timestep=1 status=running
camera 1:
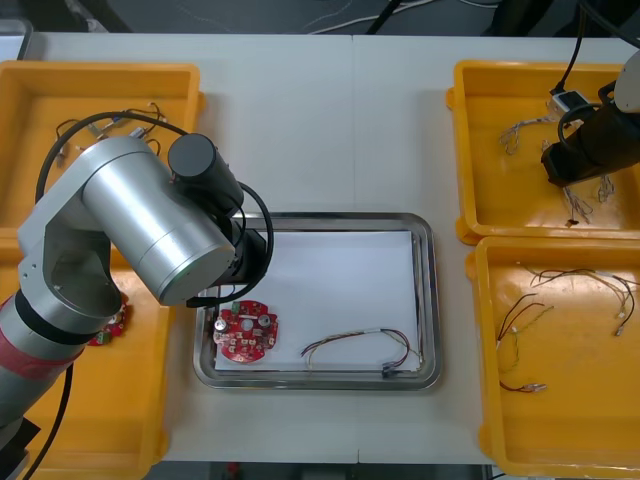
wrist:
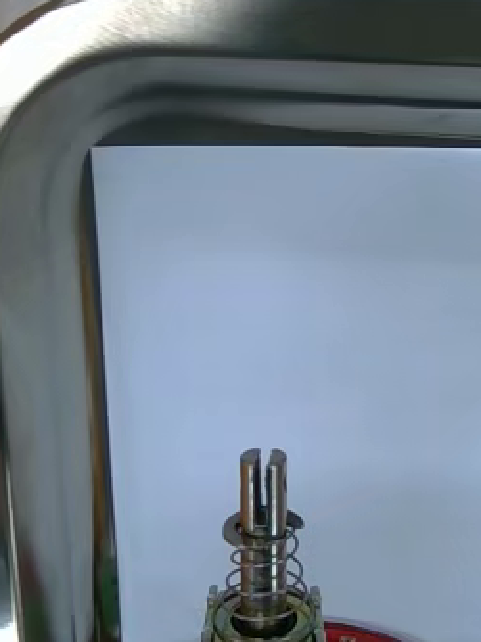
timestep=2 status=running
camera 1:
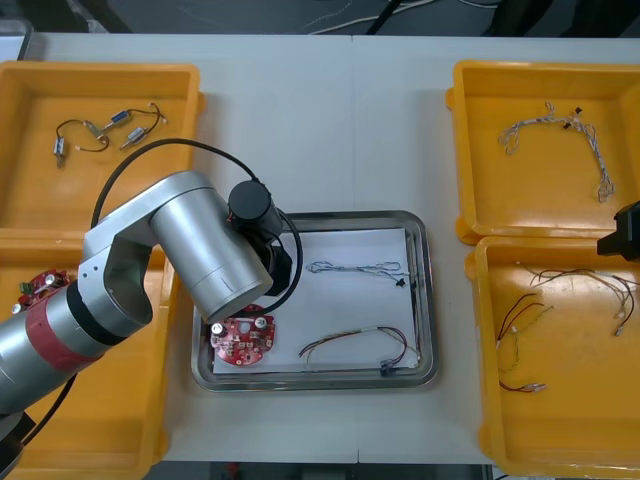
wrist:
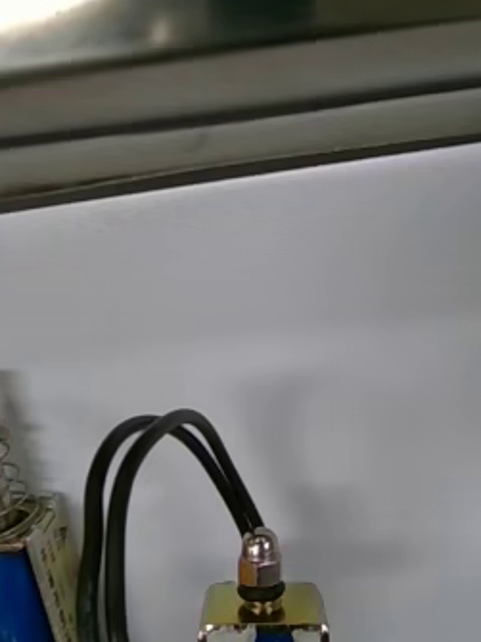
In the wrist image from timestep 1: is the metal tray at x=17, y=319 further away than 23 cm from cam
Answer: no
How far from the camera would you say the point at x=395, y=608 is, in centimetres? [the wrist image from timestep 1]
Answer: 17
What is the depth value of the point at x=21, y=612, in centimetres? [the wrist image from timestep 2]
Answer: 10
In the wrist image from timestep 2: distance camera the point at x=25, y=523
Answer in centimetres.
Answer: 10
